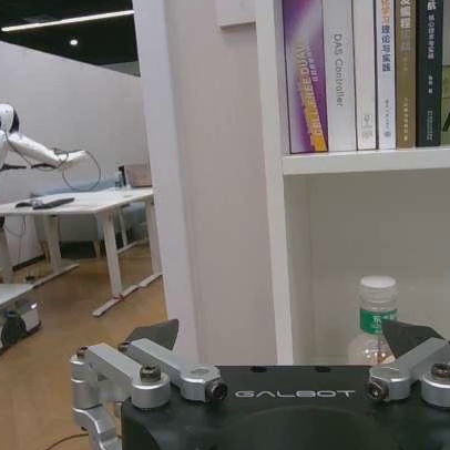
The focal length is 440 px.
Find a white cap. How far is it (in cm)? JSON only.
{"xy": [379, 288], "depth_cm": 46.8}
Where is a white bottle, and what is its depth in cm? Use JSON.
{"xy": [369, 348], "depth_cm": 47.9}
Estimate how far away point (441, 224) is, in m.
0.651
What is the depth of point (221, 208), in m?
0.725
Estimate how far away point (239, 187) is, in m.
0.710
